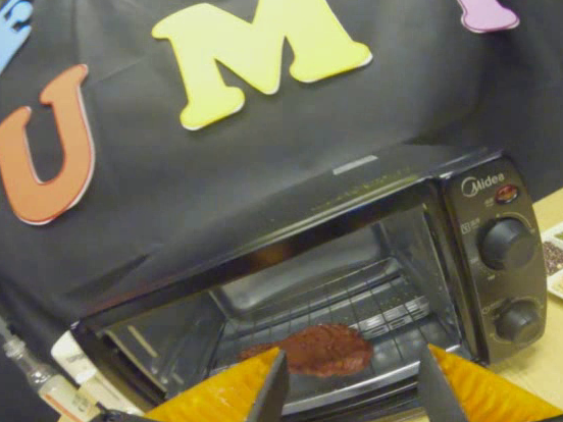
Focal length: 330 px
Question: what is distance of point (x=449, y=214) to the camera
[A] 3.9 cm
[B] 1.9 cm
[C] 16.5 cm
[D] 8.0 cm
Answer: C

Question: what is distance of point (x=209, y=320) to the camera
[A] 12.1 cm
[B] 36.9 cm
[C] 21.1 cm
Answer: B

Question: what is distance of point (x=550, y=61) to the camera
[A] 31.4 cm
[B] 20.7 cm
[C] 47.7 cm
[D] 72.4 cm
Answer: C

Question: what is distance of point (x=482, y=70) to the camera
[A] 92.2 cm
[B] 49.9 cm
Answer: B

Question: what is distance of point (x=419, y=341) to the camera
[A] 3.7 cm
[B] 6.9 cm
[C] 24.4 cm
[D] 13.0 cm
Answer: C

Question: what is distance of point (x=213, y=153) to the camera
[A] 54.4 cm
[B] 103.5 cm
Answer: A

